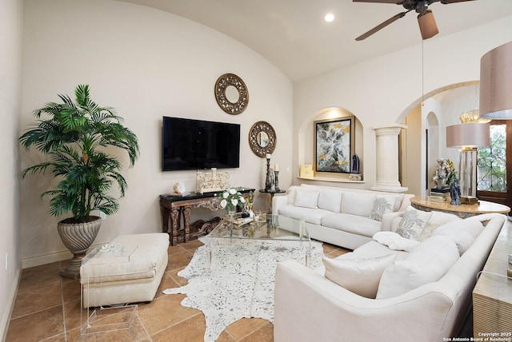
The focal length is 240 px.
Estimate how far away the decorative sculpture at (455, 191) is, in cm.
312.7
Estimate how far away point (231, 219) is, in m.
3.067
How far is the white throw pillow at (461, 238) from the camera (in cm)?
172.2
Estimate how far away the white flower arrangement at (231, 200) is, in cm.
304.7
